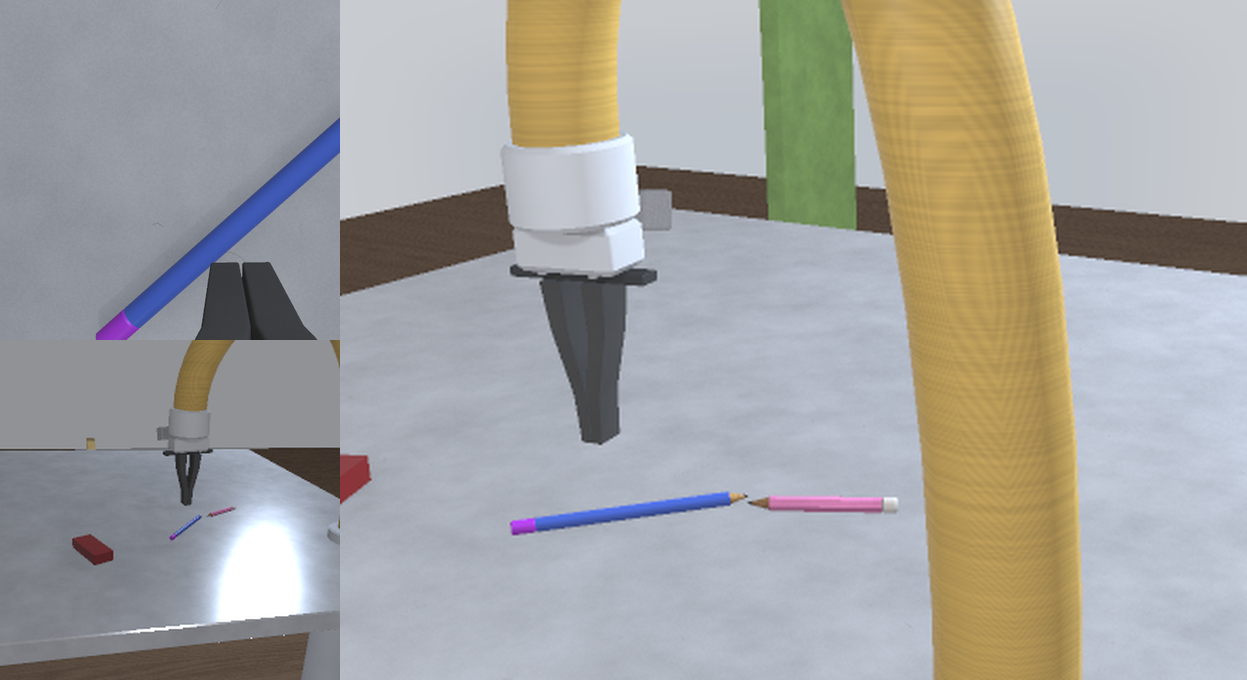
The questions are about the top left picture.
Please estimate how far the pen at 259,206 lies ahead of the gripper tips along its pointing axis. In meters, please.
0.045
